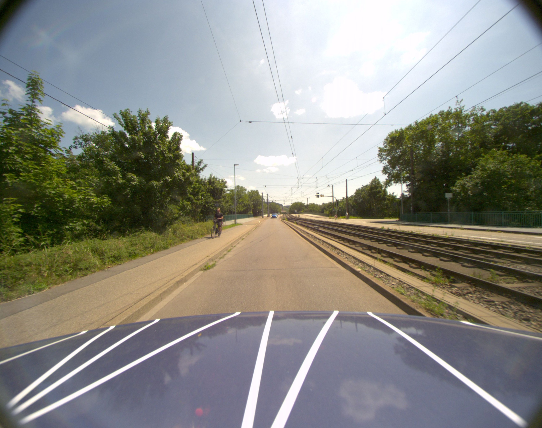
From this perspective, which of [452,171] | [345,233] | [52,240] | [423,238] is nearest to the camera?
[52,240]

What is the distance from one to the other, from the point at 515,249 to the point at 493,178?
56.0 ft

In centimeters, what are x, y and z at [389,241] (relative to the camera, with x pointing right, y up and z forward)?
(662, -142, 1069)

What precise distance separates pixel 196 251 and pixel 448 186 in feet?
104

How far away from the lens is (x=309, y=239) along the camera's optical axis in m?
10.6

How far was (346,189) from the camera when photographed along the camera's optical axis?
5636 centimetres

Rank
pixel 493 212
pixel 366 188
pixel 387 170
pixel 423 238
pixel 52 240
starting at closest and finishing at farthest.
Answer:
pixel 52 240 → pixel 423 238 → pixel 493 212 → pixel 387 170 → pixel 366 188

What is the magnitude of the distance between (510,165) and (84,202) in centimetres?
3065

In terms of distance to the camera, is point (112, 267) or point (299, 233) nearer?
point (112, 267)

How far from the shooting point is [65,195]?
15.8ft

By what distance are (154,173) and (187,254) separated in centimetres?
369

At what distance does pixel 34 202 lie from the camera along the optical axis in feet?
15.3

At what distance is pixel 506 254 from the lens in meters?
6.71

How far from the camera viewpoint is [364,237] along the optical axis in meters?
11.1

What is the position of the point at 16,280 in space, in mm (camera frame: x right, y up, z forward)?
(-4712, -1195, 3509)

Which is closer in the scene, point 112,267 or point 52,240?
point 112,267

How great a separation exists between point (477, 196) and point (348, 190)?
1458 inches

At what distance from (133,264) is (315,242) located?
24.3ft

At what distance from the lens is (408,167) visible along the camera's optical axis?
34.5 m

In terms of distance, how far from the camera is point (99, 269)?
502 cm

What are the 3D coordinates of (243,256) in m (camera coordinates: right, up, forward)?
(-1.14, -1.64, 7.68)

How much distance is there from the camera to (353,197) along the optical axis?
6477cm

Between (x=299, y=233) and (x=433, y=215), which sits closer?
(x=299, y=233)
